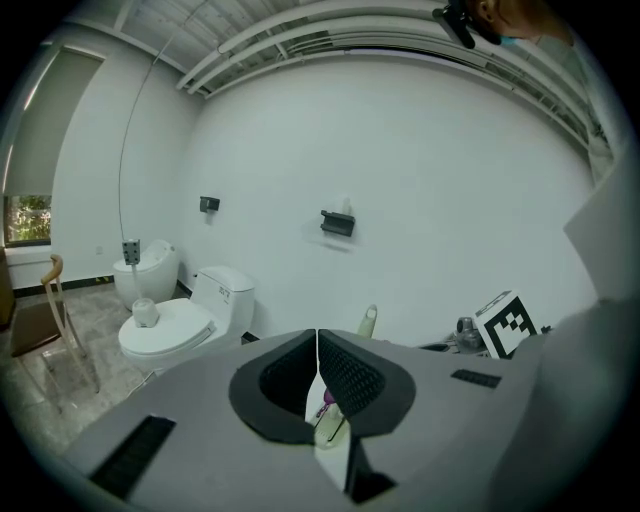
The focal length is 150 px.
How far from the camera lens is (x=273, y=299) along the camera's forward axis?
100.2 centimetres

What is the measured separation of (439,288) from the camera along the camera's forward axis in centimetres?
65.7

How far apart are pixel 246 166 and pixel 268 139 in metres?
0.263

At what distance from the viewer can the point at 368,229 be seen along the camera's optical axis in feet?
2.497

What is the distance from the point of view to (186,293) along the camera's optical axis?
1.453 m

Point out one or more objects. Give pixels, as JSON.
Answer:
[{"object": "brush", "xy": [369, 321]}]

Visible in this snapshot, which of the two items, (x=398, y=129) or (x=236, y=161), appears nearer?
(x=398, y=129)

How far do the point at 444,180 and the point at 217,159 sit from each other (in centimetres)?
175.4

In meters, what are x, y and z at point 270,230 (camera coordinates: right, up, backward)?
(-0.310, 0.174, -0.962)

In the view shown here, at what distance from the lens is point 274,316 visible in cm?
101.5

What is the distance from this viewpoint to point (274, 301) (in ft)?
3.281

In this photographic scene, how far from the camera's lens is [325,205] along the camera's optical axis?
2.712 ft

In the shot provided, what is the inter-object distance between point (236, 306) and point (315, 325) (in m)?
0.488

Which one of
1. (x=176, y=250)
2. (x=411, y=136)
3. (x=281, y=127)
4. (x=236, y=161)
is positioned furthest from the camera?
(x=176, y=250)

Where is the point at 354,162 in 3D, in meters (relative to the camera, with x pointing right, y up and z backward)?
(0.205, 0.526, -0.748)

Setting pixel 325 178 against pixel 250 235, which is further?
pixel 250 235

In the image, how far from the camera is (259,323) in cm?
107.4

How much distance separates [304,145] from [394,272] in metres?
0.934
